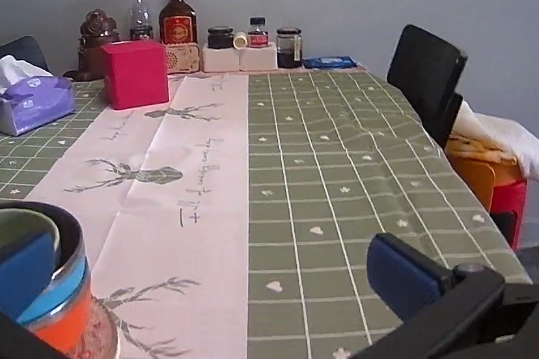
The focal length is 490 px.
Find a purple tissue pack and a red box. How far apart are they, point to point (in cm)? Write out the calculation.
Purple tissue pack: at (33, 102), depth ≈ 88.8 cm
Red box: at (135, 67), depth ≈ 98.0 cm
Offset across the image ≈ 19.8 cm
Depth offset = 98.0 − 88.8 = 9.2 cm
Distance = √(offset across the image² + depth offset²) = √(19.8² + 9.2²) = 21.8 cm
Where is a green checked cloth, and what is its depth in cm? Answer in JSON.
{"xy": [344, 164], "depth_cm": 68.5}
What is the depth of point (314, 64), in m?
1.273
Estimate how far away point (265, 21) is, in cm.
127.5
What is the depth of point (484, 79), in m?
1.299
